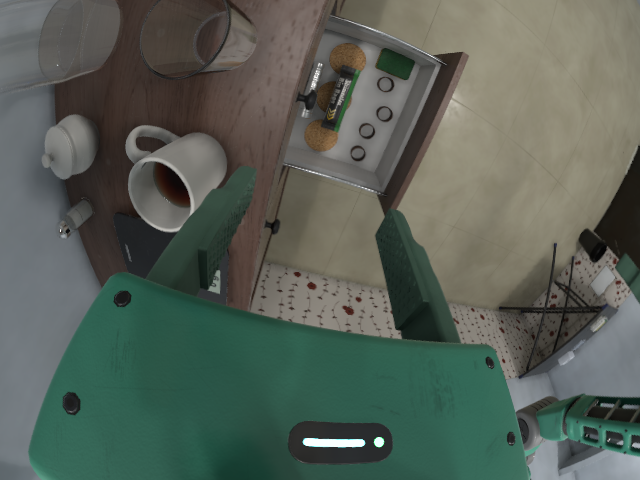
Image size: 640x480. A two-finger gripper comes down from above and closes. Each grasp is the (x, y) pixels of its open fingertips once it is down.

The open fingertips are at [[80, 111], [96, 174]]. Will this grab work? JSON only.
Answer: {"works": false, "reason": "slips"}

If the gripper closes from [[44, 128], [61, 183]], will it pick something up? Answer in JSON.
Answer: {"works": false, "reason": "slips"}

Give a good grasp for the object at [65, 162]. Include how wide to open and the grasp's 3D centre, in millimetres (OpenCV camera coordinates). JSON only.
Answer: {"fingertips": [[53, 122], [68, 180]], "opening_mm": 89, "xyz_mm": [-349, -118, 177]}

